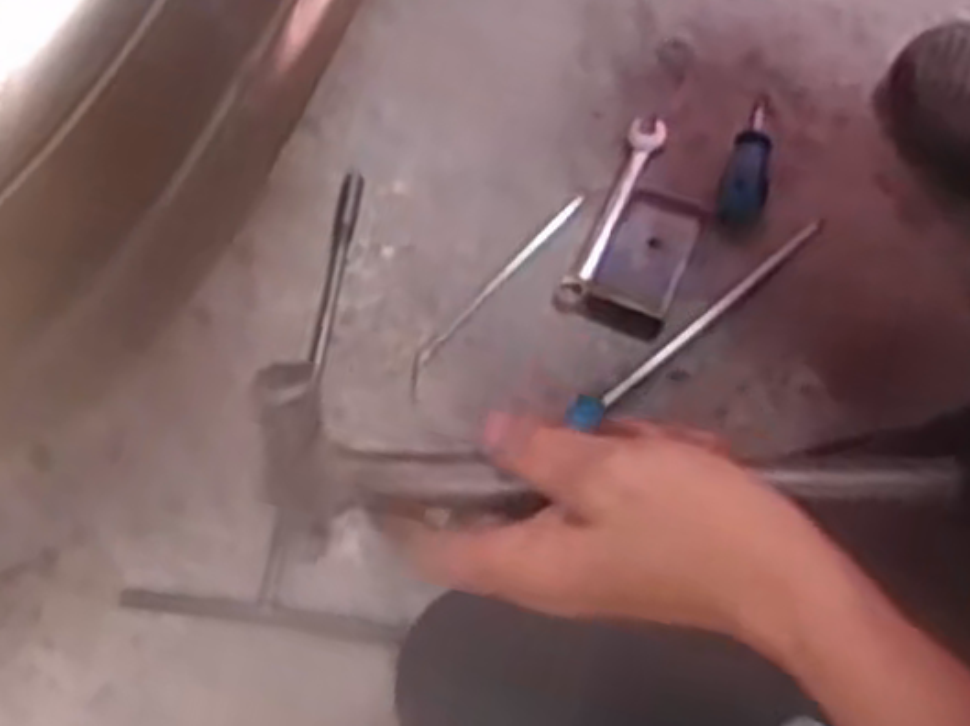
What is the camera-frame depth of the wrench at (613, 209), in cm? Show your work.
Edges: (653, 116), (638, 324)
True span parallel to the image plane ≈ 13.8 cm
Apparent span = √((653 − 638)² + (324 − 116)²) = 209 px
Focal length ≈ 1410 px
Distance from the camera = focal length × true span / apparent span = 1410 × 13.8 / 209 = 93.1 cm
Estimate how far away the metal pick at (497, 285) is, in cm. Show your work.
Edges: (581, 193), (409, 390)
True span parallel to the image plane ≈ 17.0 cm
Apparent span = √((581 − 409)² + (390 − 193)²) = 262 px
Distance from the camera = focal length × true span / apparent span = 1410 × 17.0 / 262 = 91.5 cm
